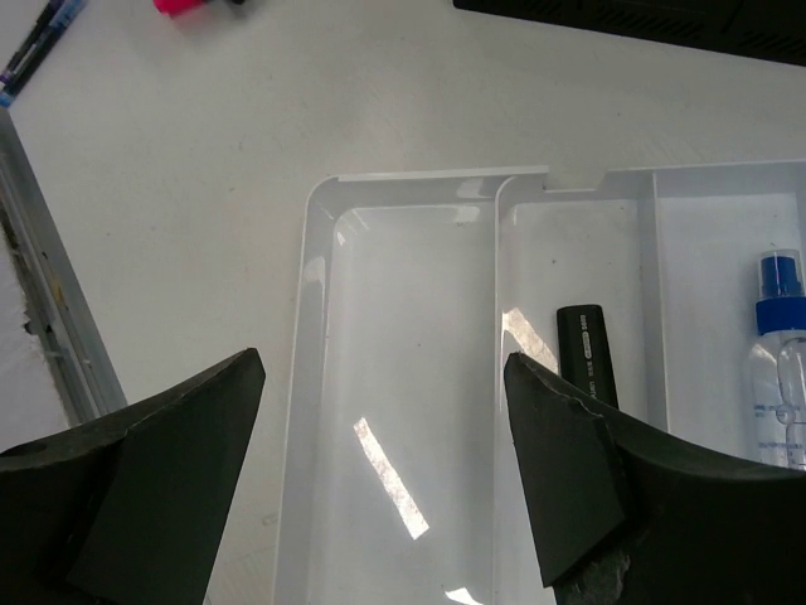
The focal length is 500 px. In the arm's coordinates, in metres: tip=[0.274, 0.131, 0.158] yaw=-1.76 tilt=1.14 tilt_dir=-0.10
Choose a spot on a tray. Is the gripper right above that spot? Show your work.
Tray: at (437, 274)
Spot straight below the gripper: (438, 396)
Error right in the image ≈ 0.001 m
Error up in the image ≈ 0.074 m
Image right, in the arm's axes = (cos(yaw), sin(yaw)) = (cos(-1.76), sin(-1.76)) = (-0.188, -0.982)
Image up, in the arm's axes = (-sin(yaw), cos(yaw)) = (0.982, -0.188)
Move = error right × image right + error up × image up = 0.001 × (-0.188, -0.982) + 0.074 × (0.982, -0.188) = (0.072, -0.015) m
Goal = tip + move = (0.274, 0.131) + (0.072, -0.015) = (0.346, 0.116) m
Distance to move = √(0.072² + (-0.015)²) = 0.074 m
Lined up (within 0.02 m)? 0.074 ≥ 0.02, so no
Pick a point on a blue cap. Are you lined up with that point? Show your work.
Blue cap: at (782, 305)
Spot straight below the gripper: (438, 396)
Error right in the image ≈ 0.170 m
Error up in the image ≈ 0.040 m
Image right, in the arm's axes = (cos(yaw), sin(yaw)) = (cos(-1.76), sin(-1.76)) = (-0.188, -0.982)
Image up, in the arm's axes = (-sin(yaw), cos(yaw)) = (0.982, -0.188)
Move = error right × image right + error up × image up = 0.170 × (-0.188, -0.982) + 0.040 × (0.982, -0.188) = (0.007, -0.174) m
Goal = tip + move = (0.274, 0.131) + (0.007, -0.174) = (0.281, -0.043) m
Distance to move = √(0.007² + (-0.174)²) = 0.174 m
Lined up (within 0.02 m)? 0.174 ≥ 0.02, so no
